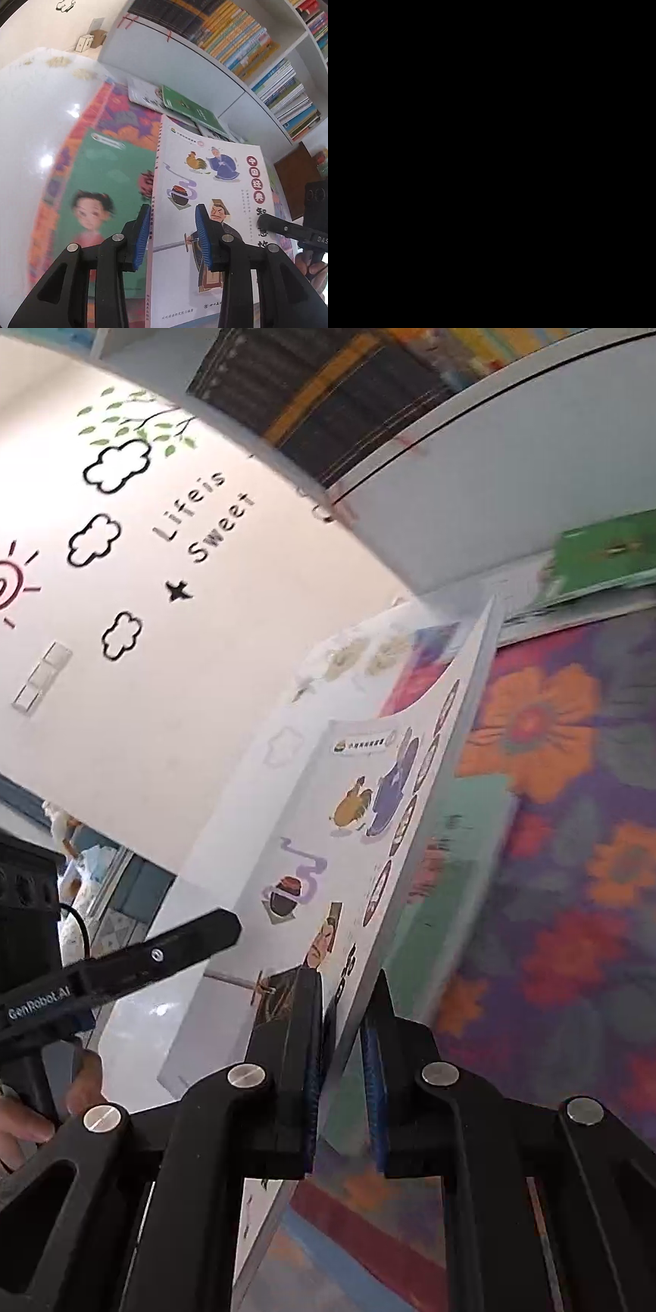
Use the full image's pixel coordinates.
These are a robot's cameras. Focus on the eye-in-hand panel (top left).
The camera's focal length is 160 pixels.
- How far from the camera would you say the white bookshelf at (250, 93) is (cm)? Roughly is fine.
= 47
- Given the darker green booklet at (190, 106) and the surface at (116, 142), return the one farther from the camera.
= darker green booklet at (190, 106)
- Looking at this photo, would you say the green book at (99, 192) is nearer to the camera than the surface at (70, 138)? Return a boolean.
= True
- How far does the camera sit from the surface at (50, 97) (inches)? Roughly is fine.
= 9
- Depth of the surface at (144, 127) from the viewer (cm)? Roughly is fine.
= 31
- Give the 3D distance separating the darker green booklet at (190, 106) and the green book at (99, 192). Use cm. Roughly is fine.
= 40
